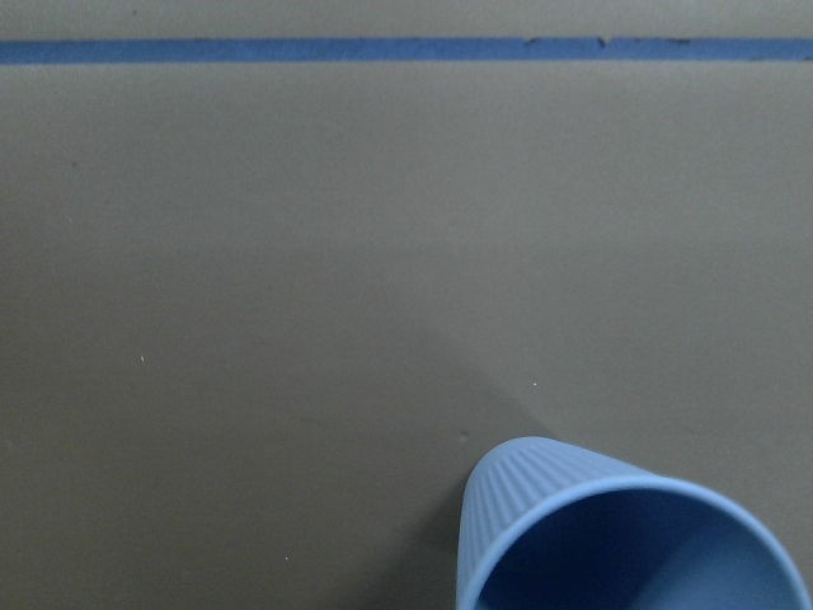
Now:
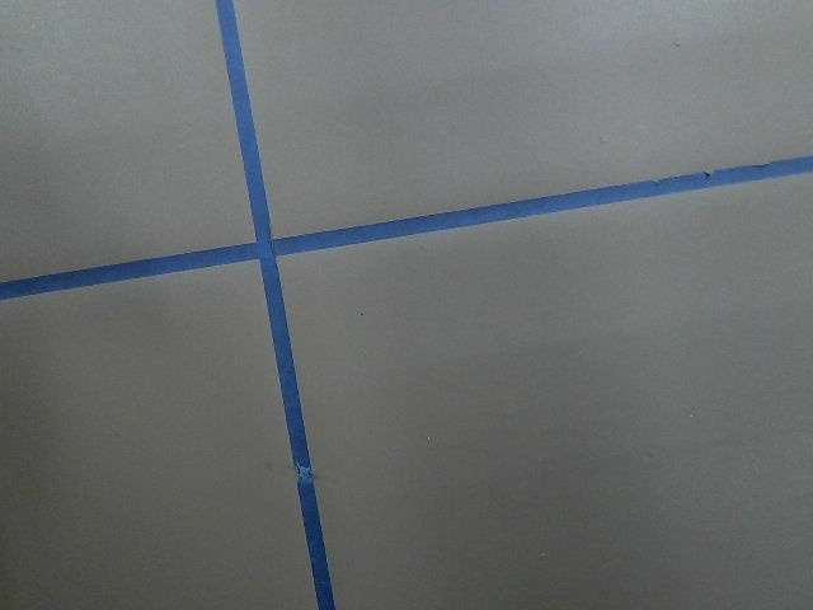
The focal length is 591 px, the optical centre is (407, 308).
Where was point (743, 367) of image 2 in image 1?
[620, 325]
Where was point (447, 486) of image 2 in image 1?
[160, 432]
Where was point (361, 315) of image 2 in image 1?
[75, 165]
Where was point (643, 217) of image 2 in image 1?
[501, 88]
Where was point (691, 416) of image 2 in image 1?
[534, 384]
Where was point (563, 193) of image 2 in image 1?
[391, 37]
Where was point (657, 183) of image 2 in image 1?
[527, 43]
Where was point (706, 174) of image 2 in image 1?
[601, 42]
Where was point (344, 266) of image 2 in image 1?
[63, 92]
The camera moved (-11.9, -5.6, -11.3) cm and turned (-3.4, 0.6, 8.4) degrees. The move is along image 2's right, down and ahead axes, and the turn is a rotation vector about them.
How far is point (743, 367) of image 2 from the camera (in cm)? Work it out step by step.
In image 1: (620, 325)
Lens distortion: small
Without the rotation = (620, 325) rotated by (3.4, -0.6, -8.4) degrees = (611, 259)
Parallax in x = 611 - 743 = -132 px
Pixels from centre = 611 - 407 = 204 px
Depth = (focal length * move right - pixels from centre * move ahead) / parallax = (591 * (-11.9) - 204 * (-11.3)) / (-132) = (-7032.9 - (-2305.2)) / (-132) = -4727.7 / (-132) = 35.8 cm
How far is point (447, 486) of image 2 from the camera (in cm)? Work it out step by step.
In image 1: (160, 432)
Lens distortion: small
Without the rotation = (160, 432) rotated by (3.4, -0.6, -8.4) degrees = (174, 431)
Parallax in x = 174 - 447 = -273 px
Pixels from centre = 174 - 407 = -233 px
Depth = (focal length * move right - pixels from centre * move ahead) / parallax = (591 * (-11.9) - (-233) * (-11.3)) / (-273) = (-7032.9 - 2632.9) / (-273) = -9665.8 / (-273) = 35.4 cm
